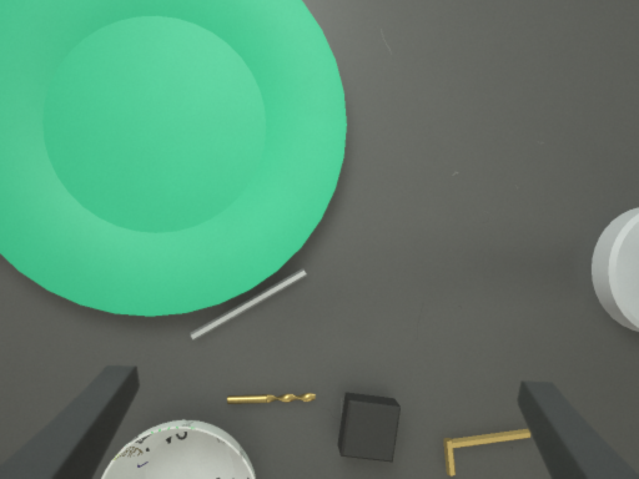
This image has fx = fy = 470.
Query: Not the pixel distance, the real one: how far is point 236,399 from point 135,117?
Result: 19.2 cm.
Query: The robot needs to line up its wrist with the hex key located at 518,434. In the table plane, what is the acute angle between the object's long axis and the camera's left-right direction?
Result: 6 degrees.
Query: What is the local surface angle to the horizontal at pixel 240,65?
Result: 2 degrees.
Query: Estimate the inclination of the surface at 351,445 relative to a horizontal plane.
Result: 2 degrees.
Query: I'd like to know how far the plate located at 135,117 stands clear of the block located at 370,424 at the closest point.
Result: 9.3 cm.
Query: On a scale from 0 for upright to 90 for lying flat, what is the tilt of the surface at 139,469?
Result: 41 degrees.
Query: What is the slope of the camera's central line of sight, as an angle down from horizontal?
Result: 85 degrees.
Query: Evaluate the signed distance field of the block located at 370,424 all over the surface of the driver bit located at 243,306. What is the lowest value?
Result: 8.0 cm.
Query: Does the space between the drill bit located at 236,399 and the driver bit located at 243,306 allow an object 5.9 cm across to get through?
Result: Nope.
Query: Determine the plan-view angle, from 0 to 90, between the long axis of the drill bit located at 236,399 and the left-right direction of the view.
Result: 0 degrees.
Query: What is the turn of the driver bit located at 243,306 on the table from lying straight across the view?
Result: 30 degrees.
